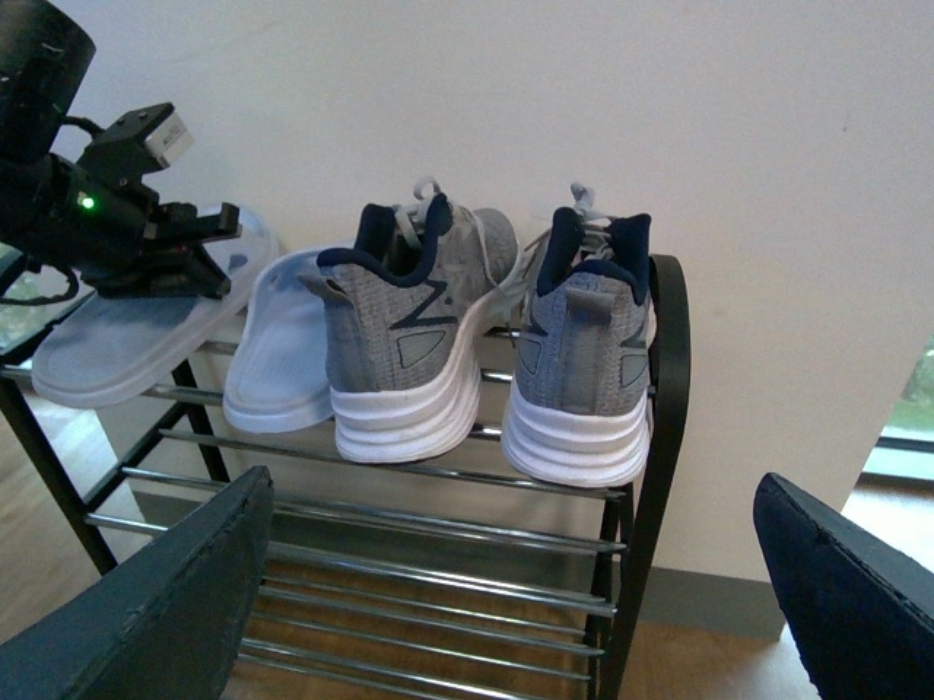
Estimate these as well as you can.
**Within the frame, could more equal-width items be lined up side by side to the right of the slipper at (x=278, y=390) than to its left?**
Yes

**Would the slipper appear on the left or right if this photo were shown mirrored?**
Right

